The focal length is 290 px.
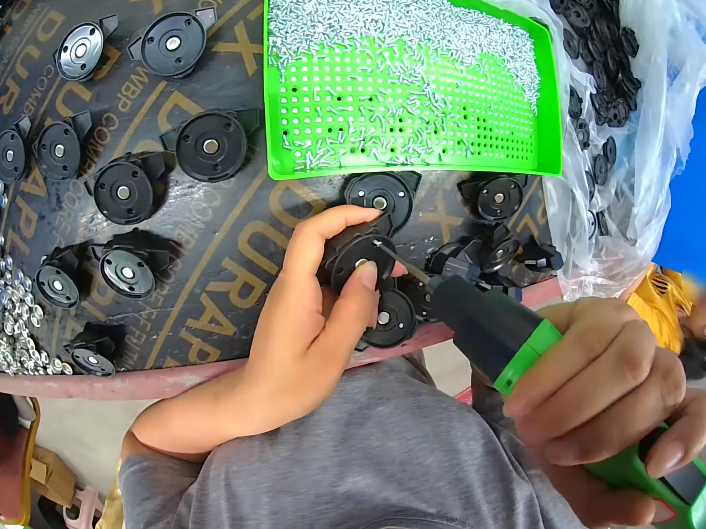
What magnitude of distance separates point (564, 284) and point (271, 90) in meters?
0.372

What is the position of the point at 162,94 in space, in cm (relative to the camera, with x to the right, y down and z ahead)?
(-12.5, -11.1, 13.7)

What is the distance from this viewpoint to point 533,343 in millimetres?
86

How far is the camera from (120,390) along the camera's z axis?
179mm

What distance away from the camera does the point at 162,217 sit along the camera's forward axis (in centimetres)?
16.4

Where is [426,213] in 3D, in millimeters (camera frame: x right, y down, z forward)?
(58, -40, 222)

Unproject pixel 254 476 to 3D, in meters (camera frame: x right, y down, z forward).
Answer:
(-0.064, 0.140, 0.147)

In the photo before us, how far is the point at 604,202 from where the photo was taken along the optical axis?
0.963ft

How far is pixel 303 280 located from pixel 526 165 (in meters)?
0.224

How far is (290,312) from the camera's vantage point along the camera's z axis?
14.2 cm

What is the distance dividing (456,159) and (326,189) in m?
0.100

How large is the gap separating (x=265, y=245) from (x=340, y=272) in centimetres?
6.2

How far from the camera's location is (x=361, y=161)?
181 mm

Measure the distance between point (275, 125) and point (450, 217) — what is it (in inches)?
6.03

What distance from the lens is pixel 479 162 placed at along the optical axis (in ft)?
0.686

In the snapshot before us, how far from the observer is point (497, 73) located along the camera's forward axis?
0.186 metres

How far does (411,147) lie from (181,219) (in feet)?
0.538

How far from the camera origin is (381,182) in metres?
0.184
